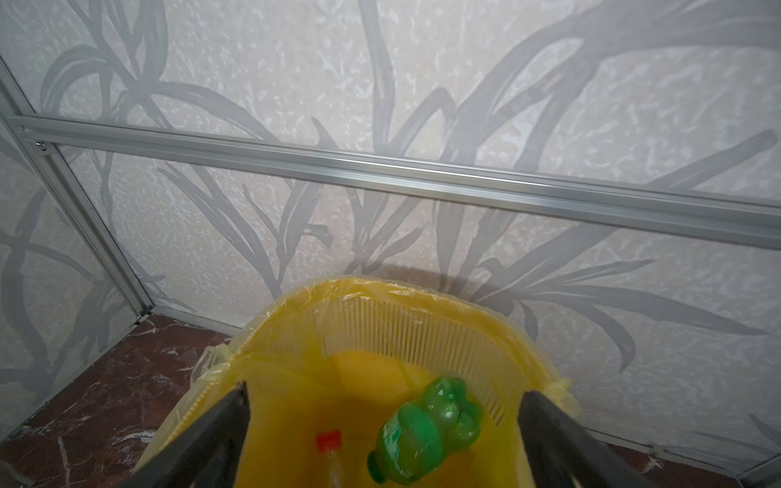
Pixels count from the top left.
Relative to the red-capped bottle at 330,443, the gripper is on the right.
Best lateral move for the gripper to line up with the green bottle at 426,435: right.
